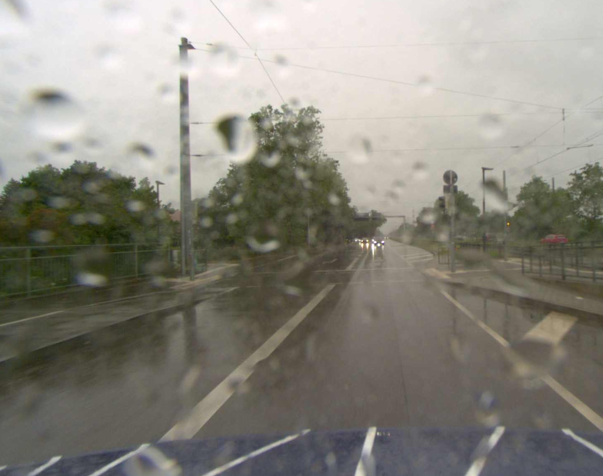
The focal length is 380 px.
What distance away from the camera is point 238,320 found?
27.8ft

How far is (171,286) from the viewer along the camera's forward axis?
15339 mm

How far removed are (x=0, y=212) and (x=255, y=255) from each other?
16.7 metres

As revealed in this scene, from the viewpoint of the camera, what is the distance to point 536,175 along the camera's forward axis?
6836 cm

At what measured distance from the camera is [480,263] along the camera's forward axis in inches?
619

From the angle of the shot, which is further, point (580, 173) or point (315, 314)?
point (580, 173)

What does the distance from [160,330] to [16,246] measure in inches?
274

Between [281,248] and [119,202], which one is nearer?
[119,202]

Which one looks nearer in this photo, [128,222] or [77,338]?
[77,338]

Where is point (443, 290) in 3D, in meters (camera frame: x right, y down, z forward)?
(4.23, 1.56, 10.57)

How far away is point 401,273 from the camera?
52.1 ft

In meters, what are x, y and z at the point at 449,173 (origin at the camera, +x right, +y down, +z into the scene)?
(5.94, -2.53, 14.11)

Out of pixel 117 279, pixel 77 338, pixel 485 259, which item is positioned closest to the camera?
pixel 77 338

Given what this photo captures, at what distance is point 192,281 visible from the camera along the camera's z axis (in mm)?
16165

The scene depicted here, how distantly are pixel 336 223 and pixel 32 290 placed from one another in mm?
56125

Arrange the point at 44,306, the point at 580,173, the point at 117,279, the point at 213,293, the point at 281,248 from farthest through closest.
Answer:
the point at 580,173 → the point at 281,248 → the point at 117,279 → the point at 213,293 → the point at 44,306

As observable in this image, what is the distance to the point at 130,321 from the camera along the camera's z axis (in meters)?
8.51

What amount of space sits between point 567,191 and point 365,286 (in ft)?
206

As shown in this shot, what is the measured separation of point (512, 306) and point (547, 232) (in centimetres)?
7364

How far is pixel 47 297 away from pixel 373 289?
371 inches

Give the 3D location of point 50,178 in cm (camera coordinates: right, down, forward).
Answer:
(-2640, -649, 4742)

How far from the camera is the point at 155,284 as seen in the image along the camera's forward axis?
1582 centimetres

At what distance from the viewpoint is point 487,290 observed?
938 centimetres
